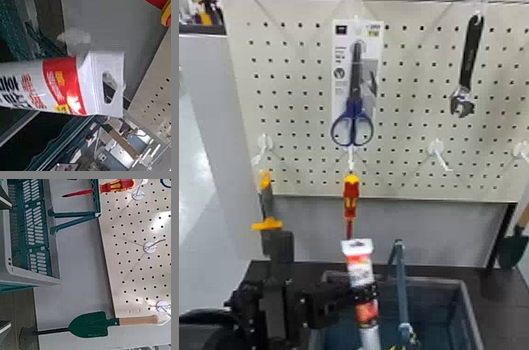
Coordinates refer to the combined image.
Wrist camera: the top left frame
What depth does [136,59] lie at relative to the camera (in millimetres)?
386

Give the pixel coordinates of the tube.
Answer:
(33, 84)

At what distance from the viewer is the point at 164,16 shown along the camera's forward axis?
14.3cm

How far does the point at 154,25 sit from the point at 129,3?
0.06 meters

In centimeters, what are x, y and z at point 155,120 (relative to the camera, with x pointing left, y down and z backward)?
(-16.5, 8.2, -43.6)

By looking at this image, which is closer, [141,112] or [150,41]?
[150,41]

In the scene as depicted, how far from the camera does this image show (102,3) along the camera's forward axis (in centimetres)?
35.3

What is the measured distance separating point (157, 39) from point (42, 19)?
0.896 ft

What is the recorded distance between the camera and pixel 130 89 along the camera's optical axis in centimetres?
48.0

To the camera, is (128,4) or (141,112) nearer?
(128,4)

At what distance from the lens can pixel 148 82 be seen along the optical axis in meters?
0.36

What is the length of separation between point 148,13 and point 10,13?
197 mm

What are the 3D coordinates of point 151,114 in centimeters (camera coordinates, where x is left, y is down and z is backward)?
(-15.3, 6.7, -43.0)

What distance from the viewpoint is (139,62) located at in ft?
1.26

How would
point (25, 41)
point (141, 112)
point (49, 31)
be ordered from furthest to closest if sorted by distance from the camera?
point (49, 31) → point (141, 112) → point (25, 41)

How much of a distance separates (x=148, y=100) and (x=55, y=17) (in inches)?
11.63

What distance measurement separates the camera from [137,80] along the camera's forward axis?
43.5cm

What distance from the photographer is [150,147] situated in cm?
44.9
